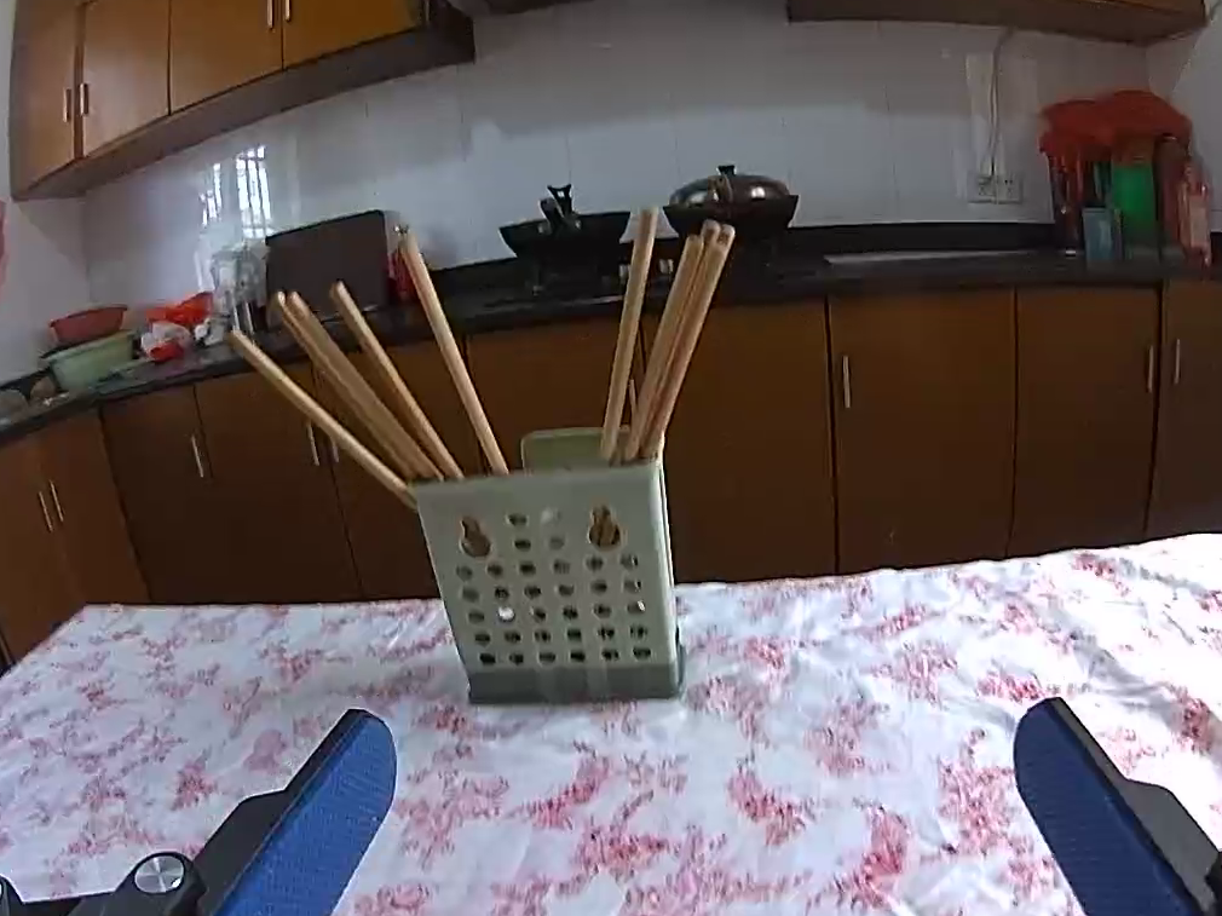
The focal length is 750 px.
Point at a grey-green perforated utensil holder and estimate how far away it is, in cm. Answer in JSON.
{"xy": [549, 559], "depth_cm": 37.9}
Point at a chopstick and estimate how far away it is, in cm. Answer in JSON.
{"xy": [617, 390], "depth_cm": 33.1}
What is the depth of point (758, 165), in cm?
187.1
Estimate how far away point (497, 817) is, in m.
0.323
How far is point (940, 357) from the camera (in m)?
1.486
